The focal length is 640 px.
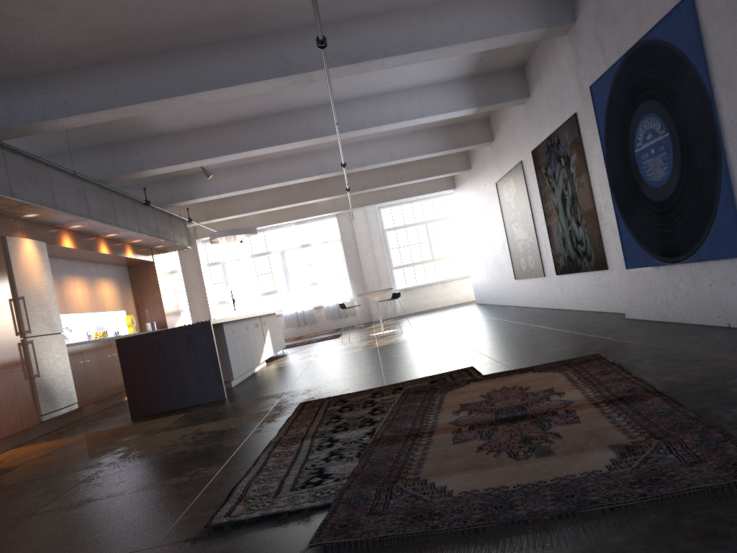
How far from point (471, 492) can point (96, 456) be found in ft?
13.4

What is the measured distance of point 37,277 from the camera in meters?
8.10

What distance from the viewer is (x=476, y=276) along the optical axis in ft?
59.8

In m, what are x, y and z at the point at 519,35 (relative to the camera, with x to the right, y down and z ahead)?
(1.43, -2.94, 7.36)

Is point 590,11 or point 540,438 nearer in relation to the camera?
point 540,438

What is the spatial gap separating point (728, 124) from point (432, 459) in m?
3.61

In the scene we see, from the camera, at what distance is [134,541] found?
2.86 meters

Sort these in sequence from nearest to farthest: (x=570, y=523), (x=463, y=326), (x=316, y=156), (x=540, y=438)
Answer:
(x=570, y=523) → (x=540, y=438) → (x=463, y=326) → (x=316, y=156)

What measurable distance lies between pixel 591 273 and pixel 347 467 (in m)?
6.63

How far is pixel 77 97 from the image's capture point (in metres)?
7.04

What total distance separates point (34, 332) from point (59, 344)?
58cm

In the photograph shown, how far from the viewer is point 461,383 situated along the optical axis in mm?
5172

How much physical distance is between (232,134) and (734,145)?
738cm

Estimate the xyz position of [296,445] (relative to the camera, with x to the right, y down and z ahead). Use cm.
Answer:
(-64, 99, 409)

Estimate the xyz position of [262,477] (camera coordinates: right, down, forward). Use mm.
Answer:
(-715, 1001, 3421)

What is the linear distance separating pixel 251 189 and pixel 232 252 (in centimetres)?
873

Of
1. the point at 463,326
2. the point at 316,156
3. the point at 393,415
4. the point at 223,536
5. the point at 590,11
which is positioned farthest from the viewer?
the point at 316,156

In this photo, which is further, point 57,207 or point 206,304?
point 206,304

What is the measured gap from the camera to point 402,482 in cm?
281

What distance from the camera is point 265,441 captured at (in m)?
4.53

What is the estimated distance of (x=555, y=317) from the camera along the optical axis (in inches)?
376

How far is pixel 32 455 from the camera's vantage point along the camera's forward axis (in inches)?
244

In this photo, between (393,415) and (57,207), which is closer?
(393,415)
